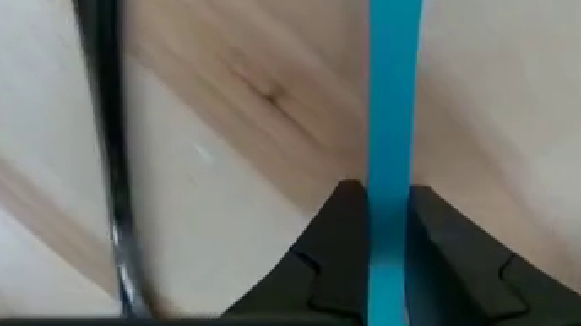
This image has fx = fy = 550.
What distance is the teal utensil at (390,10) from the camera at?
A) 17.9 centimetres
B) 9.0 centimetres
B)
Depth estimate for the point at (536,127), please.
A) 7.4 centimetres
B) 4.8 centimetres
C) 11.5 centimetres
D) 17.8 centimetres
C)
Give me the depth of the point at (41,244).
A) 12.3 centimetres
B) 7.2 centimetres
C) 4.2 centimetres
A)
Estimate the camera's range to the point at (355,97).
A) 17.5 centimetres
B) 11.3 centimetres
B)
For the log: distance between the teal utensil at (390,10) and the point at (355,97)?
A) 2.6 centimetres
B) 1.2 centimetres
A)
